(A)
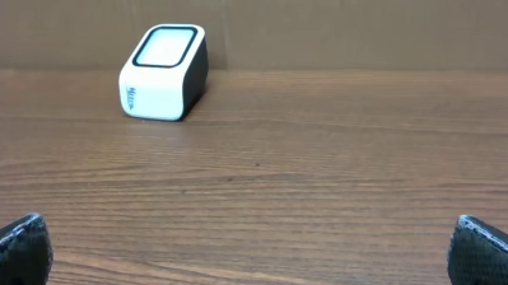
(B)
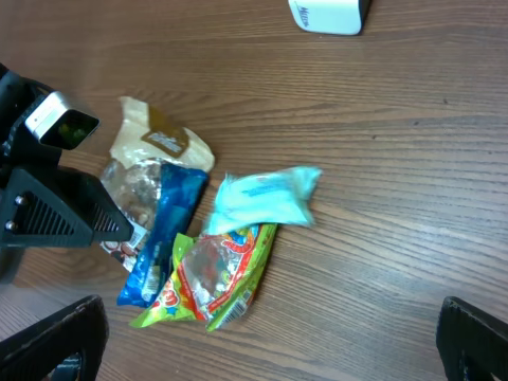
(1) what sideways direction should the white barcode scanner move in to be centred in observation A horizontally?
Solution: right
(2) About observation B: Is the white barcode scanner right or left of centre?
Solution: right
